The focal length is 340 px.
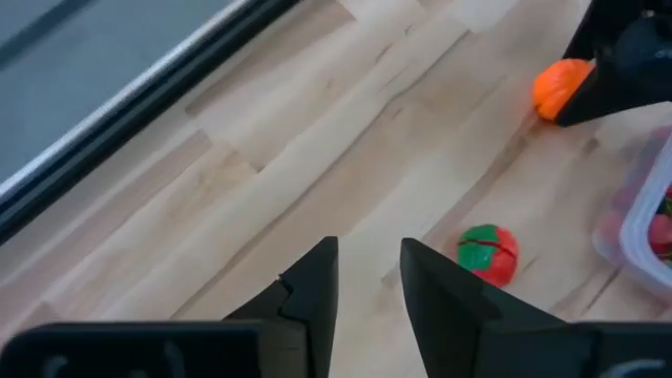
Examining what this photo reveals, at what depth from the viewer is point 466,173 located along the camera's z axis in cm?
28.7

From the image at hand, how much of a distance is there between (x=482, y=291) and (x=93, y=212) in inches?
12.20

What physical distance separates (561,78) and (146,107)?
0.34 meters

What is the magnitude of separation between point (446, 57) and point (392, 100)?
0.218ft

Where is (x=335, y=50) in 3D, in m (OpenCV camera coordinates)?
(-0.003, -0.128, 0.306)

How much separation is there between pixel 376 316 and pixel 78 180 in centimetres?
26.9

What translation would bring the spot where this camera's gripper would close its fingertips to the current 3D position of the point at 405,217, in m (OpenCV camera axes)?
(0.045, 0.002, 0.170)

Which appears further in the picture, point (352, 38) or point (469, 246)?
point (352, 38)

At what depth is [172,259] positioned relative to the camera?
271mm

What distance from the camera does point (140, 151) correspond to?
0.29 m

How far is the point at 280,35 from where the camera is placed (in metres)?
0.31

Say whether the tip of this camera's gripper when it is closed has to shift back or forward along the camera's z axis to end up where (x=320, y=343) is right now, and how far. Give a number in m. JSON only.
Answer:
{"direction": "back", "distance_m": 0.040}

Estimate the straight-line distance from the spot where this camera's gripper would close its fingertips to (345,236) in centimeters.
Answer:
16.8

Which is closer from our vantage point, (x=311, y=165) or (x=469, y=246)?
(x=469, y=246)

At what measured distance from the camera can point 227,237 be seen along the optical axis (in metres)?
0.28

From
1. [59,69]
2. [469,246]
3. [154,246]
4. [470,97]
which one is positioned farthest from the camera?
[59,69]

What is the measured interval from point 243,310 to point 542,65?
0.35 m

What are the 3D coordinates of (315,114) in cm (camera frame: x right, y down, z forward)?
(-2.0, -6.7, 29.5)

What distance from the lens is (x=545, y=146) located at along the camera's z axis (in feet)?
0.96

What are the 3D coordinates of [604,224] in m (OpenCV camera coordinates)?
(0.222, 0.027, 0.281)

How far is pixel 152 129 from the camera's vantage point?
29.0 centimetres

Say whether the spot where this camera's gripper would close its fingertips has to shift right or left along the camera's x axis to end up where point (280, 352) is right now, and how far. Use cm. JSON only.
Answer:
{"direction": "left", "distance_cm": 1.7}

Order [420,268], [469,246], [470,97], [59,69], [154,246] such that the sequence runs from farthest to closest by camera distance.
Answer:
[59,69], [470,97], [154,246], [469,246], [420,268]

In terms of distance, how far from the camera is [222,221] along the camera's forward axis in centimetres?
27.7

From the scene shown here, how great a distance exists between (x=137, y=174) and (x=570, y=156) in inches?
14.57

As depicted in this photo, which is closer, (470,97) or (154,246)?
(154,246)

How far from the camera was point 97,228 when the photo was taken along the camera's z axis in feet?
0.90
